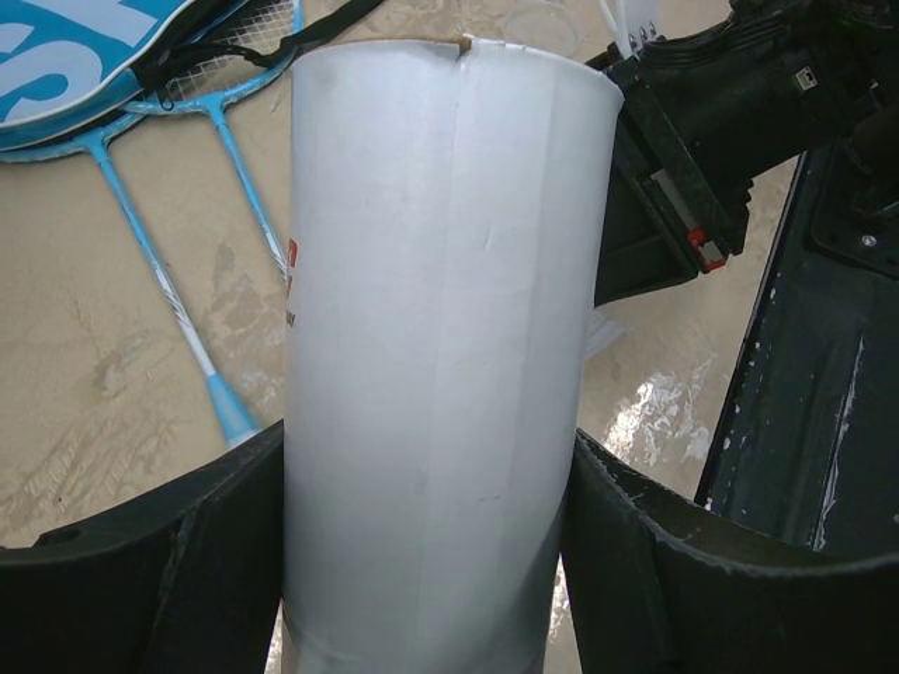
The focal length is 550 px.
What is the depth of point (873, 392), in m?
0.337
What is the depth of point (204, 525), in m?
0.083
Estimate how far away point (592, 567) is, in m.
0.101
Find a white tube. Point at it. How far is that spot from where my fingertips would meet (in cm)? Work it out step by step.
Where the fingertips would meet: at (428, 432), depth ≈ 14.8 cm
White tube: at (451, 160), depth ≈ 8.3 cm
Ahead = object depth - fingertip depth = 8.3 - 14.8 = -6.5 cm
Right of the fingertips ≈ 0.7 cm
Down from the fingertips ≈ -5.2 cm
Straight-line distance = sqrt(ahead^2 + right^2 + down^2) = sqrt((-6.5)^2 + 0.7^2 + (-5.2)^2) = 8.4 cm
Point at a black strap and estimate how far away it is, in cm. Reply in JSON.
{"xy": [183, 56], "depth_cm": 38.6}
